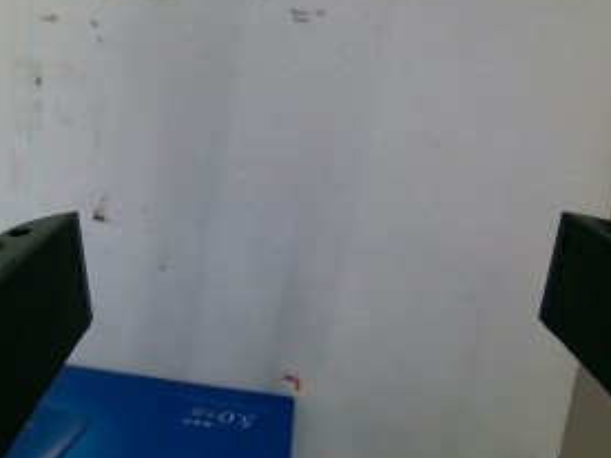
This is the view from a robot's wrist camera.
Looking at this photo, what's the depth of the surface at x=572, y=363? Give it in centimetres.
25.8
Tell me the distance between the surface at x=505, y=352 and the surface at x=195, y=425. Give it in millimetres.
161
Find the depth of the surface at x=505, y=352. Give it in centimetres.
25.8
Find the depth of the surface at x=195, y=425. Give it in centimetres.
22.6
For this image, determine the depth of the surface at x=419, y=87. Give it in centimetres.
23.6
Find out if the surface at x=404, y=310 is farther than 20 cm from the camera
yep
